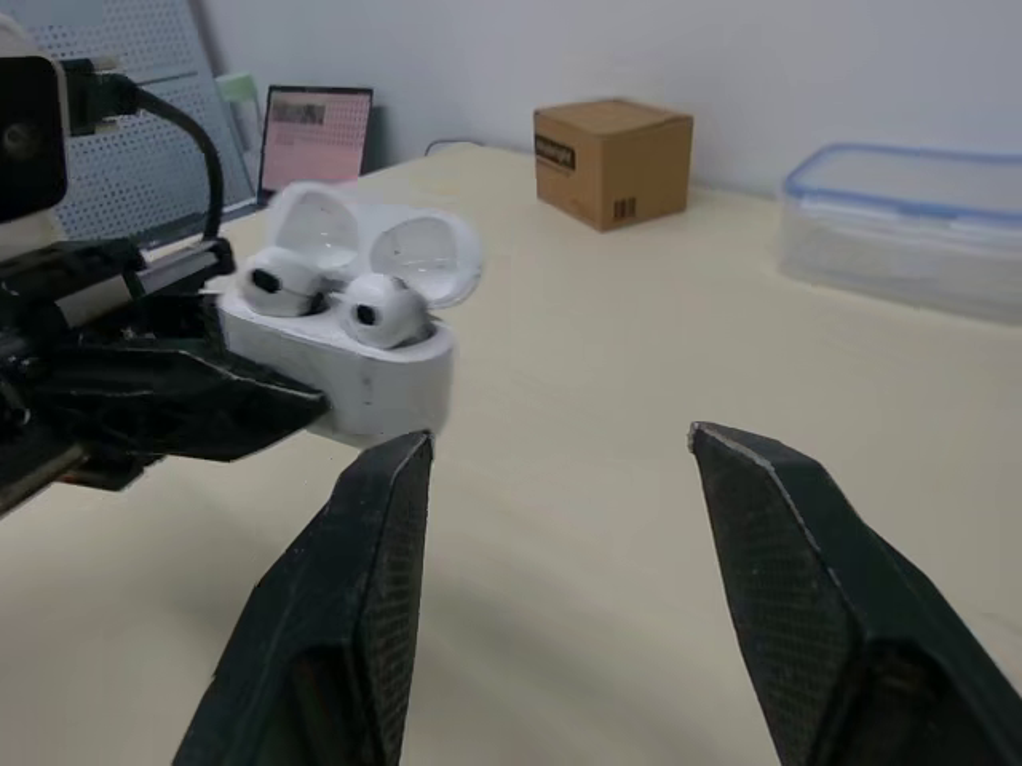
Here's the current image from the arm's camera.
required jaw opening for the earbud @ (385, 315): 1.8cm
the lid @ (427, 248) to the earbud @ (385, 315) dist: 2.0cm
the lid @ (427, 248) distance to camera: 13.9cm
